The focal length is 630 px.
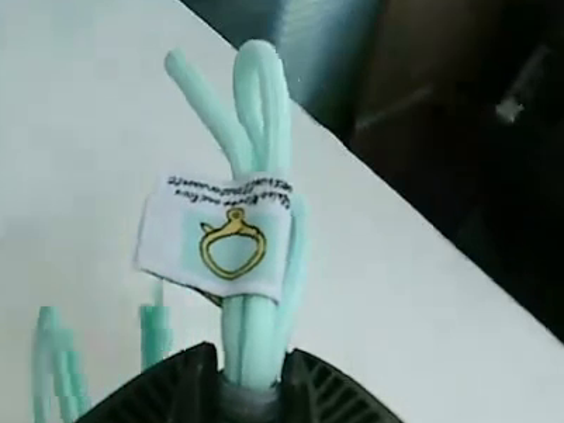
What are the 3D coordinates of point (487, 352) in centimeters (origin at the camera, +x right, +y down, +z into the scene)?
(15.6, 10.7, 47.9)

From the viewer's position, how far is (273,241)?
0.125 metres

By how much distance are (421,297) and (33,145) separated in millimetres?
321

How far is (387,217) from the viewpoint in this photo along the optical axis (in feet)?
1.759

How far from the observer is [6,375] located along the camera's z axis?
0.377m

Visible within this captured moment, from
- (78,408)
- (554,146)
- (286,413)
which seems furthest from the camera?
(554,146)

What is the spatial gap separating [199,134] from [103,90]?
0.088 metres

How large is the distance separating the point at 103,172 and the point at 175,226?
378 millimetres

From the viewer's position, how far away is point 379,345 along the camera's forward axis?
45.9cm

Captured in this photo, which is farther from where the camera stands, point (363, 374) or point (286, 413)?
point (363, 374)

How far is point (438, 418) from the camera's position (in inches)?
17.14

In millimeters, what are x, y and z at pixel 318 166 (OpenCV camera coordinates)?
(31, -38, 550)

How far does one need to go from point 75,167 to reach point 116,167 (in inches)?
1.19

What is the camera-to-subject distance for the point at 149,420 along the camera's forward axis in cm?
10.4

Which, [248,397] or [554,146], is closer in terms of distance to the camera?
[248,397]

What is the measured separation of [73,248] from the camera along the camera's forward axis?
44.2 cm

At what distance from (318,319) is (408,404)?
3.38 inches

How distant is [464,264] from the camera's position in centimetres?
52.6

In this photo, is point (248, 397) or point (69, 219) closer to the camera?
point (248, 397)

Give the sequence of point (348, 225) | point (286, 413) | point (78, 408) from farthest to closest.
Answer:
point (348, 225)
point (78, 408)
point (286, 413)

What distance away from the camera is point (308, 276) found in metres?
0.479

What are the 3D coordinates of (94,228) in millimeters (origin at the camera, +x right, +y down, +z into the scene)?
(-136, 12, 457)

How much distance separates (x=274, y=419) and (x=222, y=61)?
0.511 m
